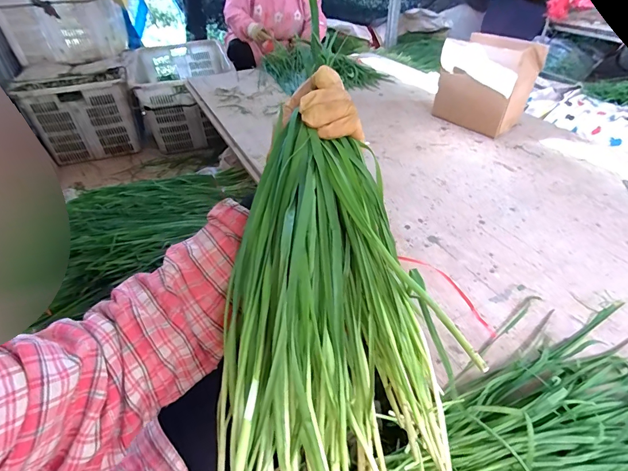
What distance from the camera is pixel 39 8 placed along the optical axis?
1413 millimetres

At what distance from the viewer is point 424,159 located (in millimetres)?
934

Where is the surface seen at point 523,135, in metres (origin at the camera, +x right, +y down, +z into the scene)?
(0.599, -0.288, 1.030)

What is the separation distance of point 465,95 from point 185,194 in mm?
856

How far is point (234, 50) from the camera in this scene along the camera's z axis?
5.315ft

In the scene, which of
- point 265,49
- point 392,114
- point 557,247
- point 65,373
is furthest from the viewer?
point 265,49

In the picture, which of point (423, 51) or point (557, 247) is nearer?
point (557, 247)

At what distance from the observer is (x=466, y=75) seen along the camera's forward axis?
1021 mm

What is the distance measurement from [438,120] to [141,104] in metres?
1.260

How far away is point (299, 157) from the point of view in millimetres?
290

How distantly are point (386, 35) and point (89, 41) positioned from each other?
1.865 m

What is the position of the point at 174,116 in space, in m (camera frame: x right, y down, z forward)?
(-0.628, -0.534, 1.590)

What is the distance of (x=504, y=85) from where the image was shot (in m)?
0.945

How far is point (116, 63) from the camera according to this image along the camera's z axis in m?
1.522

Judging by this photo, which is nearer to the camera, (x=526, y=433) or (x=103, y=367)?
(x=103, y=367)

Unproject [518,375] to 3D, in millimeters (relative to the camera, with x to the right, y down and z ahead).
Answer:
(263, 180, 466)

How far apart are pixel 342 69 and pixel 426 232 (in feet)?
3.145

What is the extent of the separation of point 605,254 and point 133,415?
30.40 inches

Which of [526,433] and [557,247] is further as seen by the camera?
[557,247]

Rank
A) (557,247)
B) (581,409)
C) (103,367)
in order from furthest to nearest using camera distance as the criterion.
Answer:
1. (557,247)
2. (581,409)
3. (103,367)

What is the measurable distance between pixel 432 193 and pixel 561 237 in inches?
10.20

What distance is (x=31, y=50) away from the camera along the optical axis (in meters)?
1.517

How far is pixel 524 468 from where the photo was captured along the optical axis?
1.224 feet
